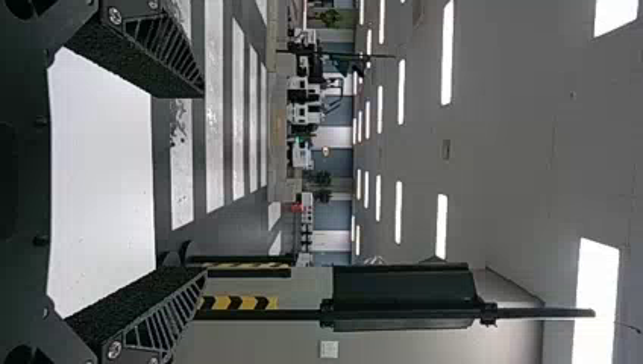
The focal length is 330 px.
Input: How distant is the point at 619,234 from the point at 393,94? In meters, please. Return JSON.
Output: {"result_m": 5.96}
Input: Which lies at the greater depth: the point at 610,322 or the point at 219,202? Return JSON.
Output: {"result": "point at 219,202"}
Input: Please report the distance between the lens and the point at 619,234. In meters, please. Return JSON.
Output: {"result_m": 1.74}
